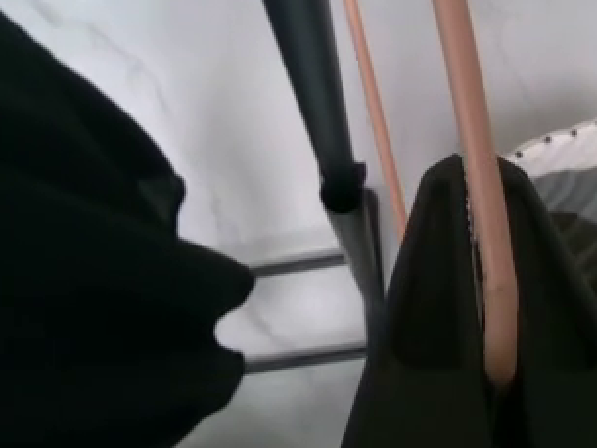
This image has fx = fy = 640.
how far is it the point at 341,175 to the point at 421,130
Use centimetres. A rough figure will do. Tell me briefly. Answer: 85 cm
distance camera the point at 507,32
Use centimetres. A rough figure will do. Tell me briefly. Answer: Approximately 115 cm.
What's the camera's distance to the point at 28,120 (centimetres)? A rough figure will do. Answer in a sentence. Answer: Its depth is about 41 cm.
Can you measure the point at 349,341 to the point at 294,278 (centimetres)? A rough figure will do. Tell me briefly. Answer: Around 14 cm.
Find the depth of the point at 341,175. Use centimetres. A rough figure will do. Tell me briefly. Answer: 35 cm from the camera.
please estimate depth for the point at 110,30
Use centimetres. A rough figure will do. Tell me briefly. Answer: Around 124 cm.
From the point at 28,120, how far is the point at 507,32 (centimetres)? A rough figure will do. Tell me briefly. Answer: approx 98 cm
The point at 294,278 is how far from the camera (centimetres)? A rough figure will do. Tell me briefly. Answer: Around 111 cm.
